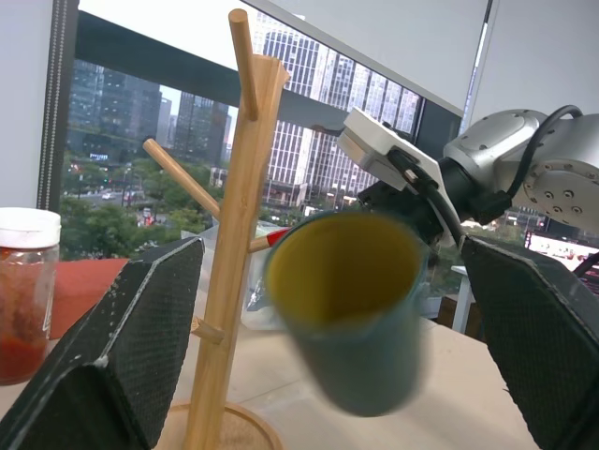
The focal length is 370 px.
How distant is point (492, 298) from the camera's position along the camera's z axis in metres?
0.081

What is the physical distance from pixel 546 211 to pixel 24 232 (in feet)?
1.290

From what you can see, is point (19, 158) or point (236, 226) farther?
point (19, 158)

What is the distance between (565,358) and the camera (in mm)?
60

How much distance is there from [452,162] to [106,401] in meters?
0.256

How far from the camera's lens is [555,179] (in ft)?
0.787

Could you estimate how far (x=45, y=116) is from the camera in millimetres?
604

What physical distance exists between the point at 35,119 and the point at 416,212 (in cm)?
64.2

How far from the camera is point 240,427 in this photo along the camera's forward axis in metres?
0.300

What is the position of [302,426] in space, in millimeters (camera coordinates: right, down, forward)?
(2, 177, 325)

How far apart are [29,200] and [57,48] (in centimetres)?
25.0

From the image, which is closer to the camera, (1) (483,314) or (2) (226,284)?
(1) (483,314)

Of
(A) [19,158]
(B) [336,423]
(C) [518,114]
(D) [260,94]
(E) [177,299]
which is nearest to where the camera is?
(E) [177,299]

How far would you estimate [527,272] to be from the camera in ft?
0.234

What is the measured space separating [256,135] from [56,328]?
0.308 m

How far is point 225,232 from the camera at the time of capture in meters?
0.217

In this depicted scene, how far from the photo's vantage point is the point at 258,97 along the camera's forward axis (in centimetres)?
20.6

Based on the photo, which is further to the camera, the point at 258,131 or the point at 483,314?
the point at 258,131

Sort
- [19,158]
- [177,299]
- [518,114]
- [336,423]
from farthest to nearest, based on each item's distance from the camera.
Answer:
[19,158]
[336,423]
[518,114]
[177,299]

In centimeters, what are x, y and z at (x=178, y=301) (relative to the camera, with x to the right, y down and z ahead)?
(-2.7, 1.6, 8.1)

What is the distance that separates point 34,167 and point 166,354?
68.2 cm

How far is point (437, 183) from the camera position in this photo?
21.2 cm

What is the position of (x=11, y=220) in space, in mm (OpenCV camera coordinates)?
(-227, -4, 287)
